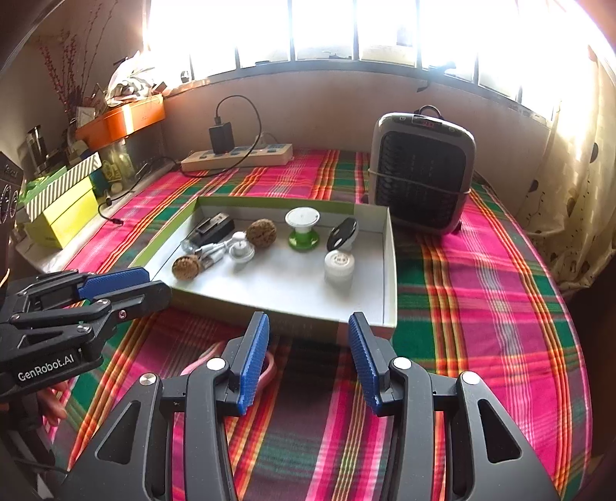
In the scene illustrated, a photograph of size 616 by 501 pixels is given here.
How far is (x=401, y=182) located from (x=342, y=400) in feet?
0.699

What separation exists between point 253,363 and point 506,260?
1.009ft

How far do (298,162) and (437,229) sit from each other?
30.8cm

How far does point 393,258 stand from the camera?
182 mm

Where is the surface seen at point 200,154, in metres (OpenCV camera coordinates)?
(-0.251, -0.245, 0.481)

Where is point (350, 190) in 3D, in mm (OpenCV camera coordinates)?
(67, -102, 342)

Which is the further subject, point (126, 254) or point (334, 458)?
point (126, 254)

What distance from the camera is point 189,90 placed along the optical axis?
1.468ft

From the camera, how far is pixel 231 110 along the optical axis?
47.4cm

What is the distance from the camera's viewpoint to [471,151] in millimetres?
176

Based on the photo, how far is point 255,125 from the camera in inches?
19.48

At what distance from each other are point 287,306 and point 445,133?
0.223 metres

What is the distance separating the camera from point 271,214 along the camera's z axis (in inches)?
10.78

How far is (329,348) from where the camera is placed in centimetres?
16.5

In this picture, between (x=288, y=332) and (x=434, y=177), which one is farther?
(x=434, y=177)

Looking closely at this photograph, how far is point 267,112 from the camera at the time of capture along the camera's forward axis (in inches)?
18.49

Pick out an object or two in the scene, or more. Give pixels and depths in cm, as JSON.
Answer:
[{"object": "black charger", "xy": [222, 138], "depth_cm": 43.5}, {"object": "black flashlight", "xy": [209, 233], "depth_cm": 24.5}, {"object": "white cap", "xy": [339, 266], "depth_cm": 20.0}, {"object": "grey fan heater", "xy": [422, 174], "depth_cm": 21.3}, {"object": "green-and-white spool", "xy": [302, 229], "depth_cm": 23.4}]

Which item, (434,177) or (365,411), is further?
(434,177)
